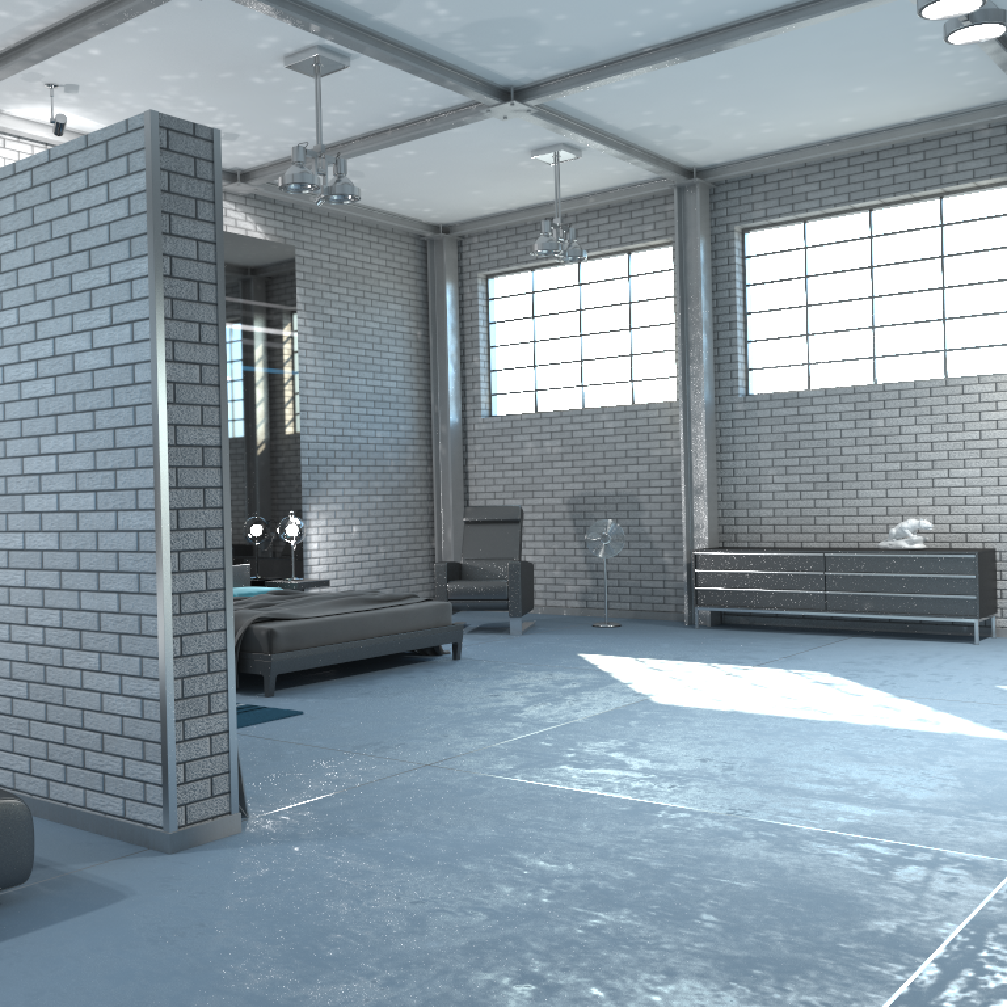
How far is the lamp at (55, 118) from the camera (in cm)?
780.4
